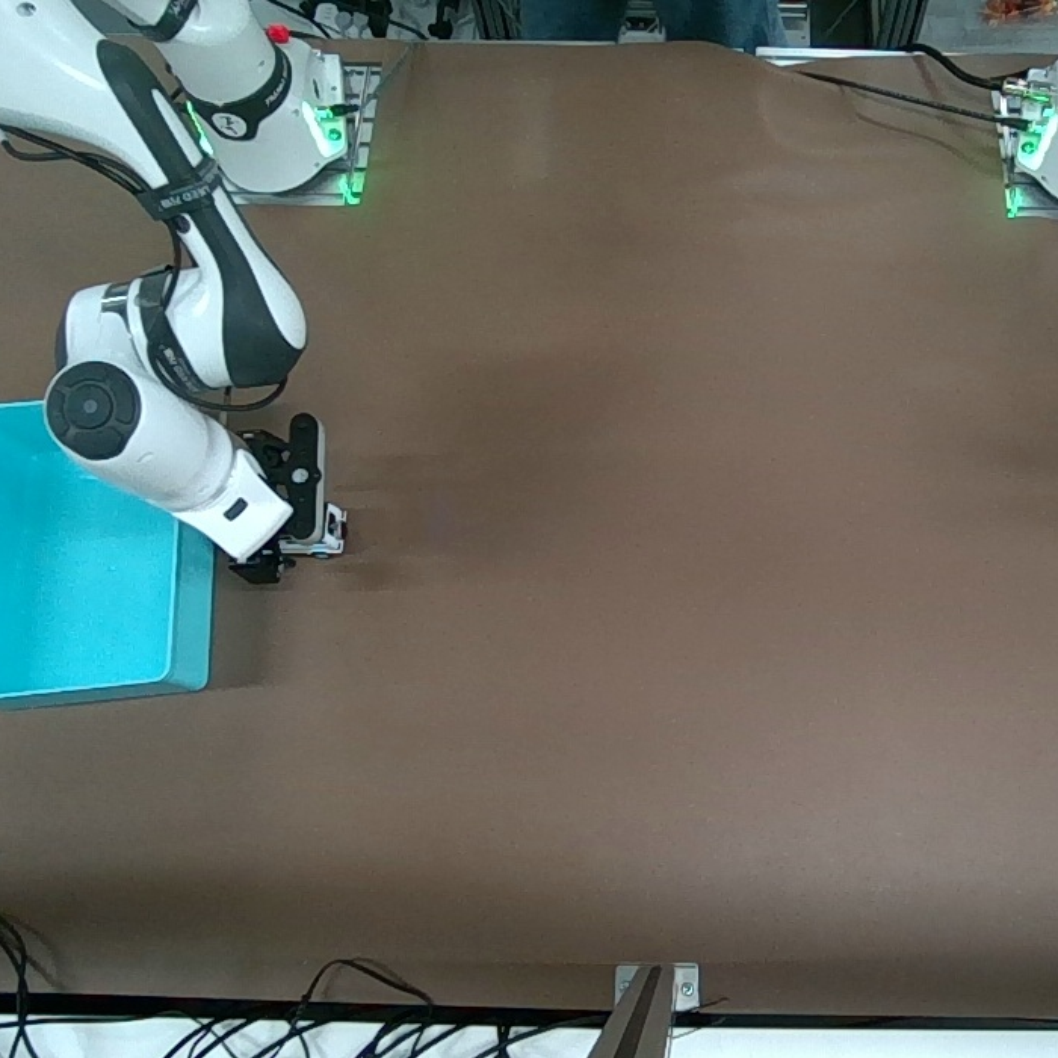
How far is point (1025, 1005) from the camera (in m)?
0.956
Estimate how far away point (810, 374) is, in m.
1.173
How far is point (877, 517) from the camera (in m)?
1.113
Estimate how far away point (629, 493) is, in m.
1.125
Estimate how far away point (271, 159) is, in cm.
121.3
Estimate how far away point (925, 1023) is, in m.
0.960
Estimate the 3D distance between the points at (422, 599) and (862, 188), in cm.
74.4
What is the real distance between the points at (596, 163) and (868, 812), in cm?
85.0
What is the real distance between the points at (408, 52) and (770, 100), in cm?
49.0
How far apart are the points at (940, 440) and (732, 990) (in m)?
0.638
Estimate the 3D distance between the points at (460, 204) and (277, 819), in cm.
76.4
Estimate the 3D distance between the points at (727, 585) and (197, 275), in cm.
59.6
